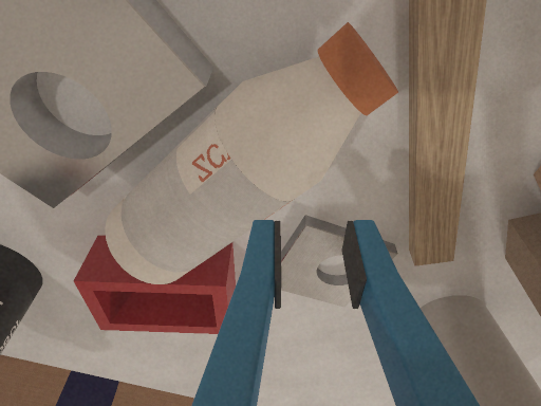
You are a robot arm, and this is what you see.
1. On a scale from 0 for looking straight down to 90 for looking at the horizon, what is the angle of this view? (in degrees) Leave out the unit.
41
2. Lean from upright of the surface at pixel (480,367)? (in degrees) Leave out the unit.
7
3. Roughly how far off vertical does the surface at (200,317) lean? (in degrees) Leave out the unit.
0
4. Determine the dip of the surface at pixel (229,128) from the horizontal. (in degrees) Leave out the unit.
55
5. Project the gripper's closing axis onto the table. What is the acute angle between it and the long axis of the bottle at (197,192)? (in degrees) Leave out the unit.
44
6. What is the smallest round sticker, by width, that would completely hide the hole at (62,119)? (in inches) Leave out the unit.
1.6
